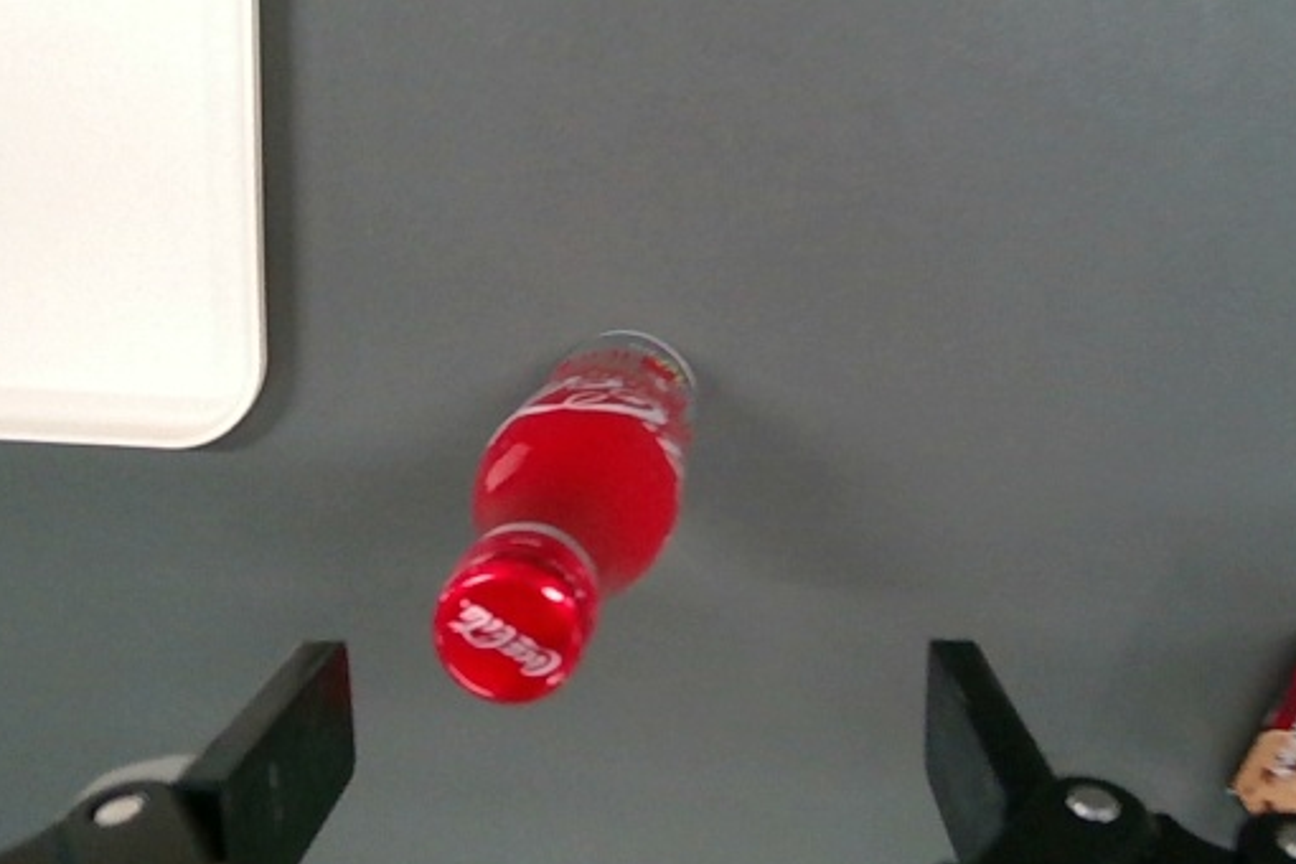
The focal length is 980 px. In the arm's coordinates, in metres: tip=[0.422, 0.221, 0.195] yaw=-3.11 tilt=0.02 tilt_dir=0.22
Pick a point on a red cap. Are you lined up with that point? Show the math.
Red cap: at (517, 603)
Spot straight below the gripper: (663, 475)
Error right in the picture ~ -0.024 m
Error up in the picture ~ -0.004 m
Picture right, in the arm's axes = (cos(yaw), sin(yaw)) = (cos(-3.11), sin(-3.11)) = (-1.000, -0.032)
Picture up, in the arm's axes = (-sin(yaw), cos(yaw)) = (0.032, -1.000)
Move = error right * picture right + error up * picture up = -0.024 * (-1.000, -0.032) + (-0.004) * (0.032, -1.000) = (0.024, 0.005) m
Target = tip + move = (0.422, 0.221) + (0.024, 0.005) = (0.446, 0.226) m
Length of the move = sqrt(0.024**2 + 0.005**2) = 0.025 m
Lined up (within 0.02 m)? 0.025 >= 0.02, so no
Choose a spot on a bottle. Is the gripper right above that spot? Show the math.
Bottle: at (580, 476)
Spot straight below the gripper: (663, 475)
Error right in the picture ~ -0.019 m
Error up in the picture ~ 0.007 m
Picture right, in the arm's axes = (cos(yaw), sin(yaw)) = (cos(-3.11), sin(-3.11)) = (-1.000, -0.032)
Picture up, in the arm's axes = (-sin(yaw), cos(yaw)) = (0.032, -1.000)
Move = error right * picture right + error up * picture up = -0.019 * (-1.000, -0.032) + 0.007 * (0.032, -1.000) = (0.019, -0.006) m
Target = tip + move = (0.422, 0.221) + (0.019, -0.006) = (0.441, 0.215) m
Length of the move = sqrt(0.019**2 + (-0.006)**2) = 0.01992 m
Lined up (within 0.02 m)? 0.01992 < 0.02, so yes
